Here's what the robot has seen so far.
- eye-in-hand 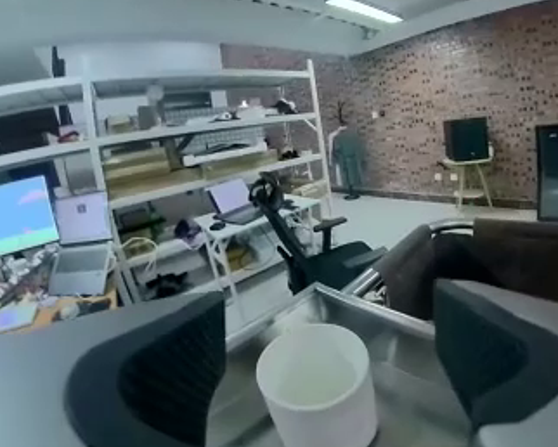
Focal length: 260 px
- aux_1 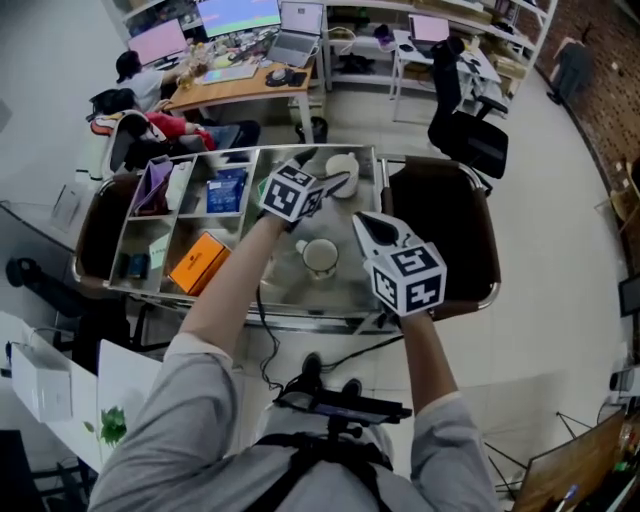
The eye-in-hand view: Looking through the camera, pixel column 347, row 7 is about 191 centimeters away.
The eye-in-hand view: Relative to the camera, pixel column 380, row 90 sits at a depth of 348 centimeters.
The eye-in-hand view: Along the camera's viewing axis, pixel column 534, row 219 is 208 centimeters out.
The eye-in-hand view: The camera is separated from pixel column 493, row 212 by 255 centimeters.
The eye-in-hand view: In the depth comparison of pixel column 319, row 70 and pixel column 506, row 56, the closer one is pixel column 506, row 56.
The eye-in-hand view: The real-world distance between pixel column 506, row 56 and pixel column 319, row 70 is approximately 327 centimeters.
